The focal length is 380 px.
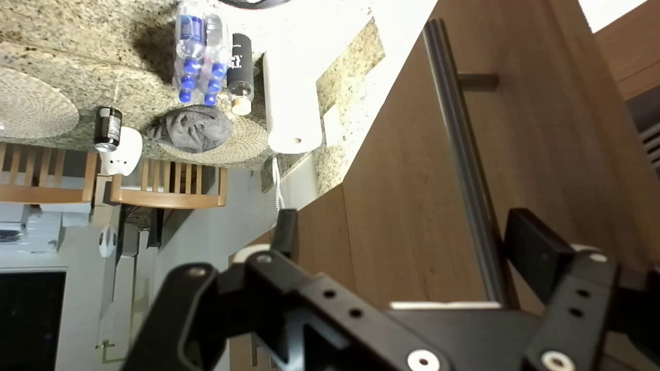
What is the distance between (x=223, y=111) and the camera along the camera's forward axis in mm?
1171

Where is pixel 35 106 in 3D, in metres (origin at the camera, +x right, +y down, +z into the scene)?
(-0.828, -0.223, 1.055)

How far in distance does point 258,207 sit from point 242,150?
326 millimetres

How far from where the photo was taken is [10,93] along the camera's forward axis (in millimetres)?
992

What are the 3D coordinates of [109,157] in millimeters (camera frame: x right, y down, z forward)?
(-674, -87, 1143)

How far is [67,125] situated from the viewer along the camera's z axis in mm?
1160

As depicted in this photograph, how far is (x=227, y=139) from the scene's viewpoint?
126.1 centimetres

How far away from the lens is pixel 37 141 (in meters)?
1.23

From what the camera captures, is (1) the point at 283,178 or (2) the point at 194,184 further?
(2) the point at 194,184

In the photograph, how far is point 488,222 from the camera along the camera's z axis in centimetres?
15.6

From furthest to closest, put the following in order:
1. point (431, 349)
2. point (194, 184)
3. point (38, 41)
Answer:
point (194, 184) → point (38, 41) → point (431, 349)

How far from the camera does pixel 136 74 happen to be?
3.290ft

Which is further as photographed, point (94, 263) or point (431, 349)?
point (94, 263)

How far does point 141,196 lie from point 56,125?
51.5 centimetres

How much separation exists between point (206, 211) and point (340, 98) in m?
1.64

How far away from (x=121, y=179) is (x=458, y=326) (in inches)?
69.06

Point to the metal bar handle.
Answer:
(464, 144)

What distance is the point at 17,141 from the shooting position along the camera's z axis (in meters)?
1.22
